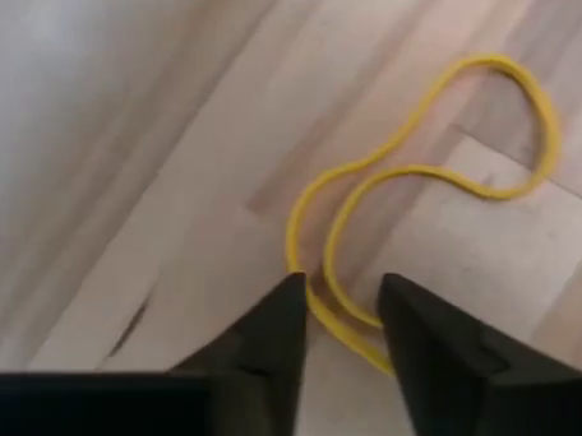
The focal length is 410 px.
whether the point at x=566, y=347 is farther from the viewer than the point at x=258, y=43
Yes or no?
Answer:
no
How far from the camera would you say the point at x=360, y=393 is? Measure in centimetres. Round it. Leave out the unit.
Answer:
10
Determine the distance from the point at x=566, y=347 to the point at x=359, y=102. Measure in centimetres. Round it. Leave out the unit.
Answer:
8
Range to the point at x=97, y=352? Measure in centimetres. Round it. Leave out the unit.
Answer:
12
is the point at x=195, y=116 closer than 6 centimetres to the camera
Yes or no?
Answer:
no
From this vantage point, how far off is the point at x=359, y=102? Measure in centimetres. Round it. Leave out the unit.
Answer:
11
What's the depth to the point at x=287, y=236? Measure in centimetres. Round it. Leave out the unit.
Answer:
11
